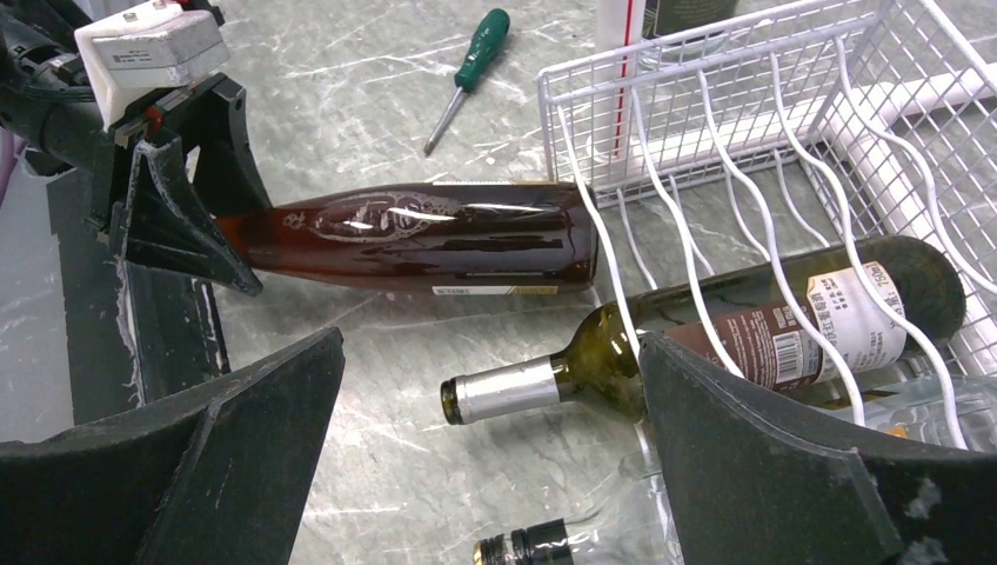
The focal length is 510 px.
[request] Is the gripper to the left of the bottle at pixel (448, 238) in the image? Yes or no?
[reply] No.
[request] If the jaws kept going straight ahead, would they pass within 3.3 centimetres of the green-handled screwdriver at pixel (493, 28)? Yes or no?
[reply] No.
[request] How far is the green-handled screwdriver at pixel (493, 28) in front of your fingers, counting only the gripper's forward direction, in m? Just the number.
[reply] 0.394
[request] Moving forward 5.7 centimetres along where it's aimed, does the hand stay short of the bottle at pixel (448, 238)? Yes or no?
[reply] Yes.
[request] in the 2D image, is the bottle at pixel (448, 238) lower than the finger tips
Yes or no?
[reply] No.
